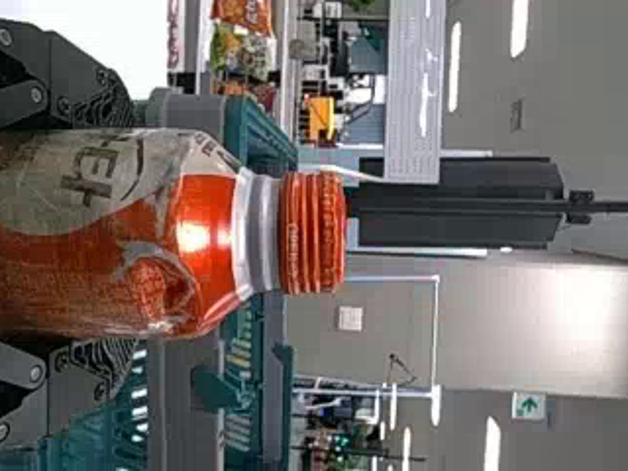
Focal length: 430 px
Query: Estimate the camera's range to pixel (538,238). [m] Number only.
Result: 1.57
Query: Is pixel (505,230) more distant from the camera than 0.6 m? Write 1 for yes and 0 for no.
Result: 1
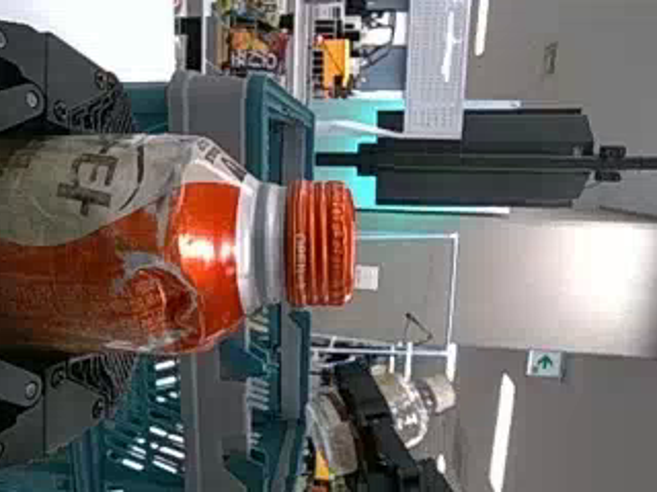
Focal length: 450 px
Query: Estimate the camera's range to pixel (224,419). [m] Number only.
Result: 0.29
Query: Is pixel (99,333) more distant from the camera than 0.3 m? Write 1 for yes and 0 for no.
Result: 0
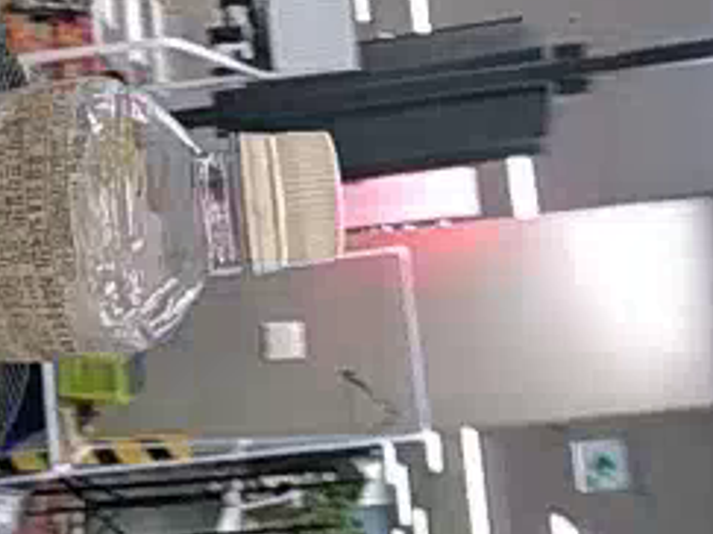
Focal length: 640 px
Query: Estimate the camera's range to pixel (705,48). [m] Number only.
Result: 1.48
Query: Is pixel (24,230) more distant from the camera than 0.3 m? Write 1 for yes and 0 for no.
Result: 0
